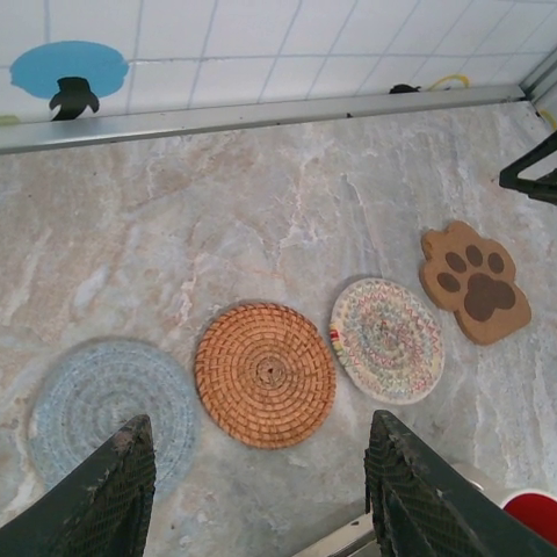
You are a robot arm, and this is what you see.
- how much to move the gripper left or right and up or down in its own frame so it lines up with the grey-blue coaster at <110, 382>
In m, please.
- Left 0.096 m and down 0.122 m.
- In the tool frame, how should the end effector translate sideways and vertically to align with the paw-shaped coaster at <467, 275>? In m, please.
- Right 0.199 m and down 0.121 m.
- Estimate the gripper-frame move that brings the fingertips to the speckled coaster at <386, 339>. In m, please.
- Right 0.106 m, down 0.141 m and forward 0.240 m.
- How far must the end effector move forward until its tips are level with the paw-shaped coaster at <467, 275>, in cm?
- 31.6 cm.
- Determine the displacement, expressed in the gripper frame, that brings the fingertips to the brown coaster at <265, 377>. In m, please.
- Right 0.005 m, down 0.141 m and forward 0.191 m.
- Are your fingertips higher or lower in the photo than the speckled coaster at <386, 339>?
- Lower.
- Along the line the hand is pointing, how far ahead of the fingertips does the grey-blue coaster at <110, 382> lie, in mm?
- 162 mm.
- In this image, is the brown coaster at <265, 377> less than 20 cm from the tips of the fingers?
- No.
